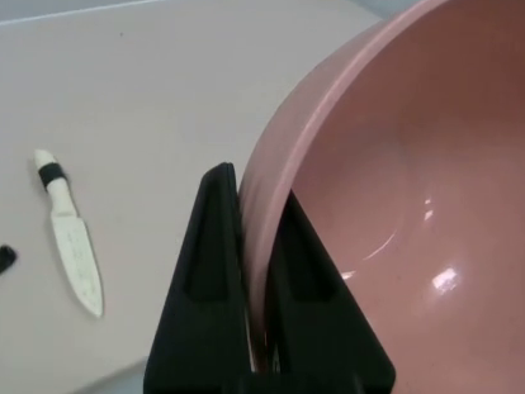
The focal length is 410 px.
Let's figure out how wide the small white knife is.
29 millimetres.
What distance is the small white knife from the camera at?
361 millimetres.
